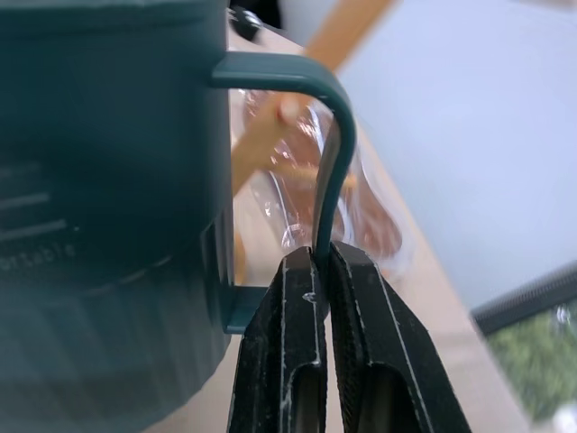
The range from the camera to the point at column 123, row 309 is 0.076m.
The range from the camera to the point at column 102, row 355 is 0.081m.
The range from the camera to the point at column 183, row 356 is 0.097m.
